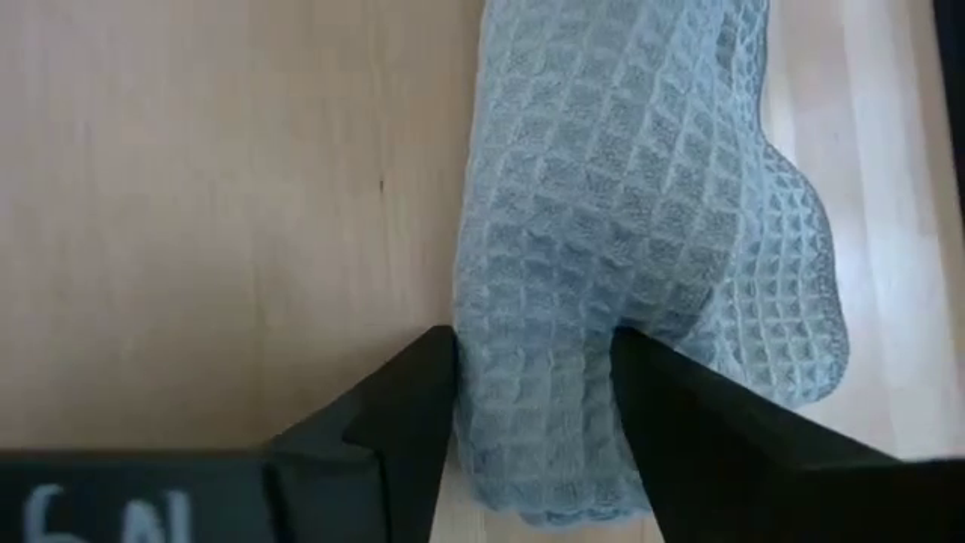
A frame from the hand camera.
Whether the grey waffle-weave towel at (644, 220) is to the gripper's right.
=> yes
